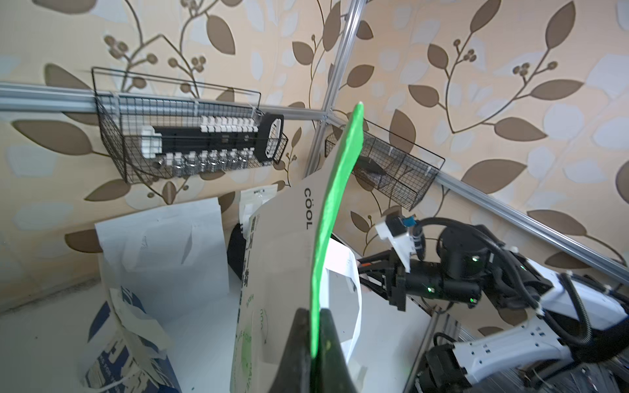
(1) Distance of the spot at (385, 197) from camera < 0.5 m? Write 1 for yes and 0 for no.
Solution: 0
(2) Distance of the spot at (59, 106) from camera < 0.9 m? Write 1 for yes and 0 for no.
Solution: 1
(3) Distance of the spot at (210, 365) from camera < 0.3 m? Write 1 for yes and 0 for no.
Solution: 0
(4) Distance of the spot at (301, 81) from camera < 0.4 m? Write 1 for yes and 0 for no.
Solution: 0
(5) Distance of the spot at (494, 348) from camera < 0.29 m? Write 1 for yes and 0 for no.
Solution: 0
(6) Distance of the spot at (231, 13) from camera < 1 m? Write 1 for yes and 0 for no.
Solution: 1
